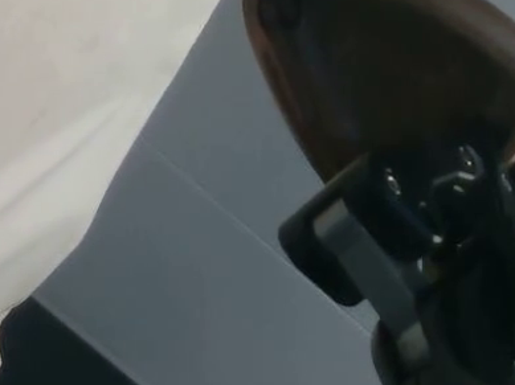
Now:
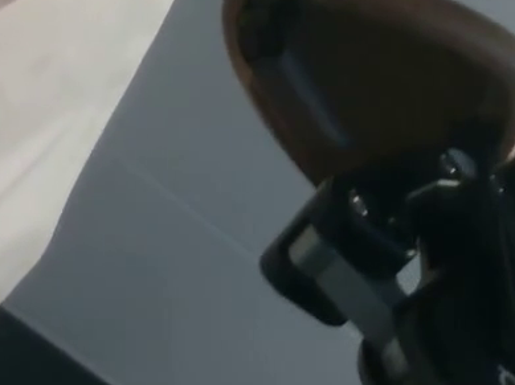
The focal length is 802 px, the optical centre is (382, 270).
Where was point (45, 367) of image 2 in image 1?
[76, 359]
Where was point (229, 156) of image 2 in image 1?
[269, 158]
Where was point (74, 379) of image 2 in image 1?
[104, 373]
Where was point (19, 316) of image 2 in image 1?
[53, 308]
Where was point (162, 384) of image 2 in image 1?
[189, 382]
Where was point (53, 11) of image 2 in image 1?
out of view
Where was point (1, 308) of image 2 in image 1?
[37, 299]
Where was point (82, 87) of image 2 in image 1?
[129, 73]
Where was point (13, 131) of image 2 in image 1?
[59, 112]
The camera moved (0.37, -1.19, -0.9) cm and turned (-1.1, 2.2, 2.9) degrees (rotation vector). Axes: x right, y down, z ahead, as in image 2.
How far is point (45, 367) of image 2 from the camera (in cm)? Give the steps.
In image 1: (76, 359)
Lens distortion: small
Without the rotation = (76, 359) rotated by (1.1, -2.2, -2.9) degrees = (46, 361)
Parallax in y = 361 − 367 = -6 px, too small to triangulate
Estimated depth ≈ 144.1 cm
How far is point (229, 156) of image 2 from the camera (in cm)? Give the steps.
In image 1: (269, 158)
Lens distortion: small
Without the rotation = (269, 158) rotated by (1.1, -2.2, -2.9) degrees = (231, 148)
Parallax in y = 148 − 156 = -8 px, too small to triangulate
Estimated depth ≈ 118.9 cm
